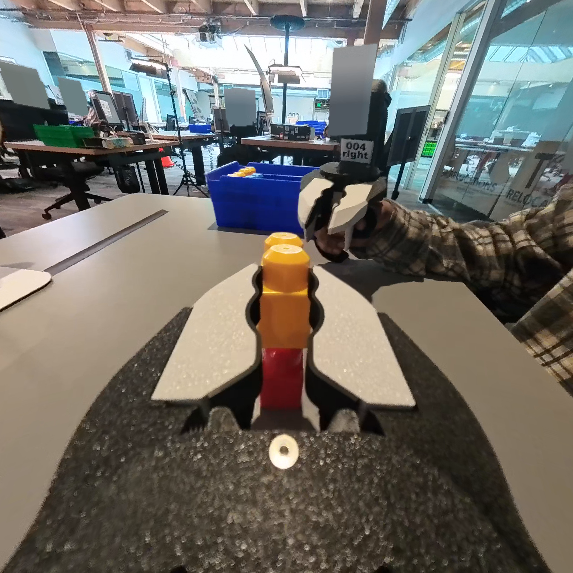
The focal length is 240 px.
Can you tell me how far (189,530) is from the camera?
40 mm

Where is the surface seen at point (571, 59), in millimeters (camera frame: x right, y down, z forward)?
(2508, -1998, 2119)

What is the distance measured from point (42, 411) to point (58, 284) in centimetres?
19.7

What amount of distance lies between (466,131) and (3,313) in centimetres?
452.4

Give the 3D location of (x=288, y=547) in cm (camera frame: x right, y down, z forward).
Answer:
(0.0, 4.1, 3.8)

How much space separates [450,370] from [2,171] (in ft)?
19.614

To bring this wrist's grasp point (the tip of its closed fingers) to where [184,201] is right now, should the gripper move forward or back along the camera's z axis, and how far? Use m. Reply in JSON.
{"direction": "forward", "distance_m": 0.508}

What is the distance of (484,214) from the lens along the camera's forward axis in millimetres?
2875

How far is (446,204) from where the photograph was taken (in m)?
3.603

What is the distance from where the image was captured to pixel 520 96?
2575 mm

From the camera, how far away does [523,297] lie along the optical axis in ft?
1.162

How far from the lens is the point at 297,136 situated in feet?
5.764

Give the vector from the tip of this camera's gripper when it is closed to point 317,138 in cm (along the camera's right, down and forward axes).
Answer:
(25.7, -120.4, 183.3)

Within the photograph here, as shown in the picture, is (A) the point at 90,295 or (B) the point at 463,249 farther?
(B) the point at 463,249

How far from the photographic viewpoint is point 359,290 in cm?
33.4

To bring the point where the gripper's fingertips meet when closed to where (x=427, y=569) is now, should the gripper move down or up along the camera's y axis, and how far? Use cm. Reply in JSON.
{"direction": "down", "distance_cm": 5.3}

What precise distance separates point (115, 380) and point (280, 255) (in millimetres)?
86

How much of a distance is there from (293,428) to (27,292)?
346 mm

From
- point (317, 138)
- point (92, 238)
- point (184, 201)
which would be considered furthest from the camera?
point (317, 138)

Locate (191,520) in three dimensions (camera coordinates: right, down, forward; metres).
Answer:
(-0.016, 0.039, 0.041)

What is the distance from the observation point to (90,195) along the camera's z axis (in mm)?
2661

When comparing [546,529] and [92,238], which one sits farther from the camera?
[92,238]

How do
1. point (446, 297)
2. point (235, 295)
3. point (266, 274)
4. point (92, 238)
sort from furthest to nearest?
point (92, 238), point (446, 297), point (266, 274), point (235, 295)

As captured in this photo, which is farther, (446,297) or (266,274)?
(446,297)

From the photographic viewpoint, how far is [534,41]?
242.0cm

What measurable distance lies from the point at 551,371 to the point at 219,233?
20.30 inches

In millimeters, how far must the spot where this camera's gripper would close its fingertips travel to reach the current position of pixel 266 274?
16
